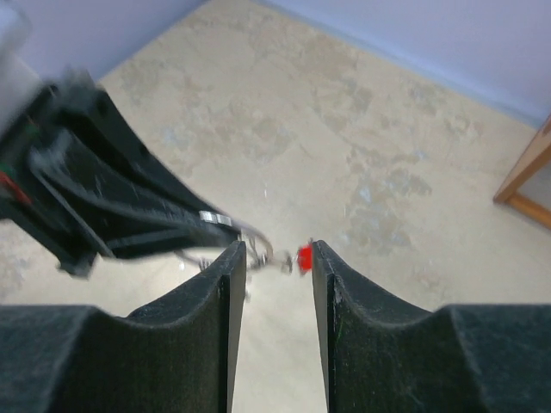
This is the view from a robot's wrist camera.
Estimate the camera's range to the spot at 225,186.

About 0.50m

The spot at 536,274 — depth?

About 0.40m

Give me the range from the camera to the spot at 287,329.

About 0.40m

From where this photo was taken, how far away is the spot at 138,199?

About 0.18m

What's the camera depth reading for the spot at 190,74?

About 0.62m

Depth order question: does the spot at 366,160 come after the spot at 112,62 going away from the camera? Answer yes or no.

No

